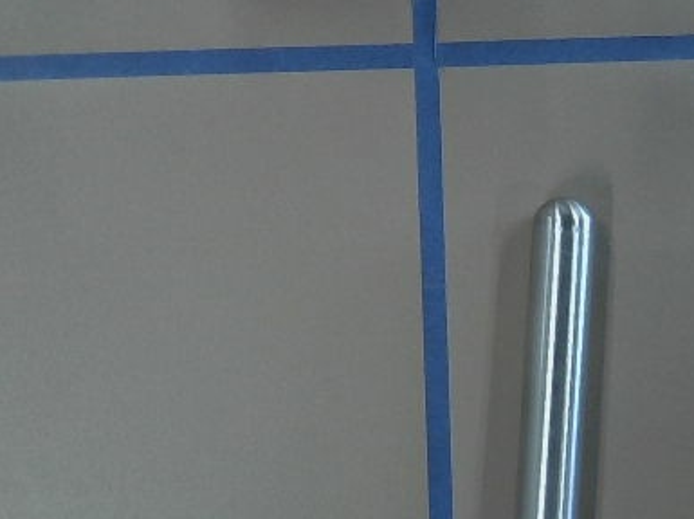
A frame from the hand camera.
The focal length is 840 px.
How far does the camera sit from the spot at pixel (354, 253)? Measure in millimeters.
The depth is 339 mm.
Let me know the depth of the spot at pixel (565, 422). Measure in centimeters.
The spot at pixel (565, 422) sits about 33.1 cm away.
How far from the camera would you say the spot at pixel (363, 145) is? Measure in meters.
The depth is 0.337 m.
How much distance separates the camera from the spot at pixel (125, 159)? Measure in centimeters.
I'd say 34.1 cm.
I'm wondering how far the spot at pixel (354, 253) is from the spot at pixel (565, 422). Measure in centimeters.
I get 10.9 cm.
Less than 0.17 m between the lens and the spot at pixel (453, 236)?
no
